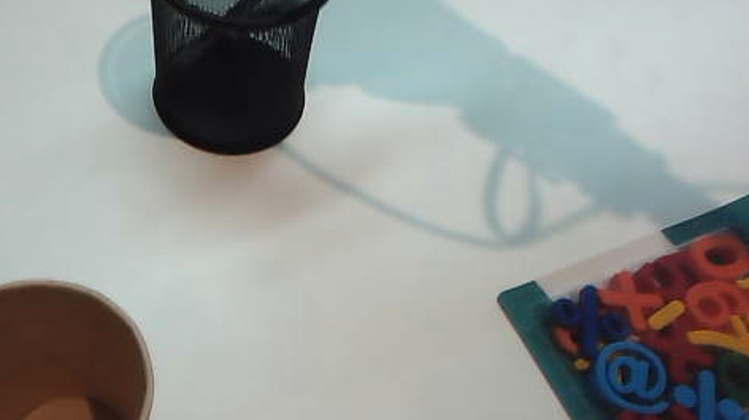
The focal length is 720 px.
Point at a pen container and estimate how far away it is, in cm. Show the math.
Pixel: (234, 32)
Edge pixels: (153, 19), (316, 19)
Span in the image = 316 - 153 = 163 px
Real span ~ 7.3 cm
Depth = focal length * real span / span in the image = 720 * 7.3 / 163 = 32.2 cm
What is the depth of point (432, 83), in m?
0.420
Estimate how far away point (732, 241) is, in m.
0.368
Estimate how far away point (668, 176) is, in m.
0.402
